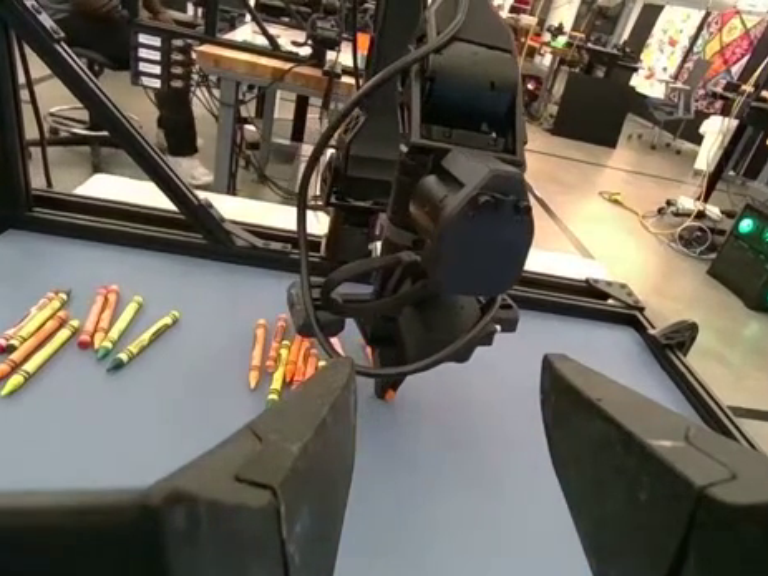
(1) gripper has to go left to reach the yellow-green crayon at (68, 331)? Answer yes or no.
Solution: yes
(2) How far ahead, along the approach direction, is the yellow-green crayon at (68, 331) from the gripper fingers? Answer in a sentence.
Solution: Projected onto the approach axis, the distance from the fingertips to the yellow-green crayon at (68, 331) comes to 30.0 cm.
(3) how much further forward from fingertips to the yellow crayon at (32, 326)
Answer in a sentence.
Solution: Only counting the approach direction, the yellow crayon at (32, 326) is forward of the fingertip plane by 29.6 cm.
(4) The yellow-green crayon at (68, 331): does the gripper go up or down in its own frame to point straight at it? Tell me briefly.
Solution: Shift down.
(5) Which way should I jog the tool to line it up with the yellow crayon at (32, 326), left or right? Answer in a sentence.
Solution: Relative to my fingers, the yellow crayon at (32, 326) is on my left.
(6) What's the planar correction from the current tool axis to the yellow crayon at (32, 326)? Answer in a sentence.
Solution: The gripper should go 30.0 cm to the left and 11.9 cm down.
